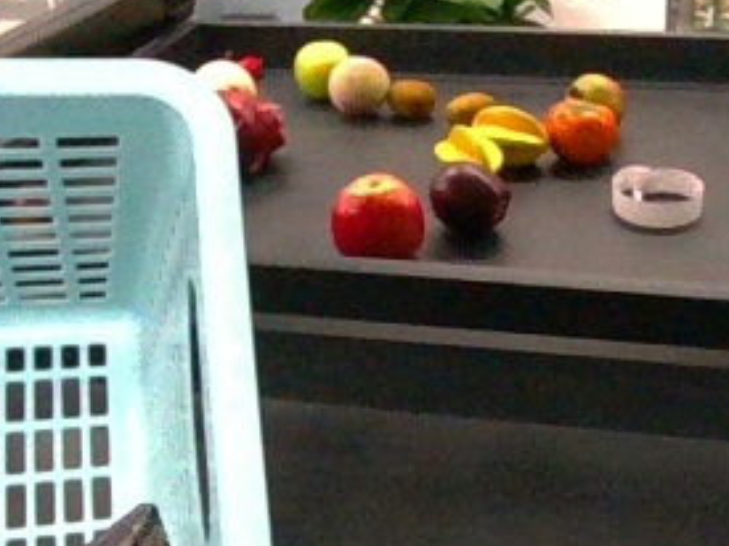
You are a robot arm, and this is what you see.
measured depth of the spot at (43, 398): 55.3 cm
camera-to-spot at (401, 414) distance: 84.0 cm
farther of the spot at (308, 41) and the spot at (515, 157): The spot at (308, 41)
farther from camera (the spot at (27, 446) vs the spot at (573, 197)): The spot at (573, 197)
